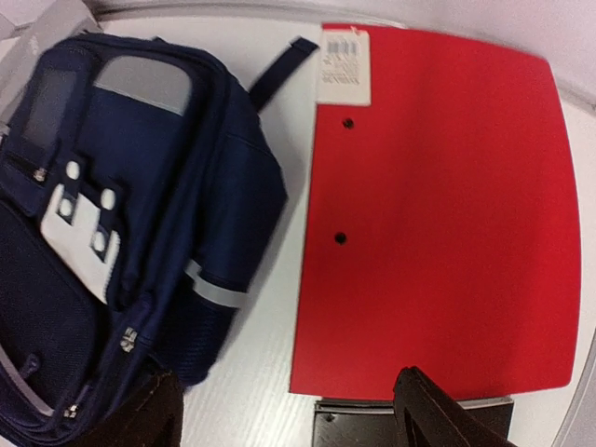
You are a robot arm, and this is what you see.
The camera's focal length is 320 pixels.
Would shoving the bag located at (143, 195) rightward bring it closer to the middle of the picture?
yes
If someone looks at a mirrored copy of this photo, which side, left or right, should they search for the bag located at (143, 195)?
right
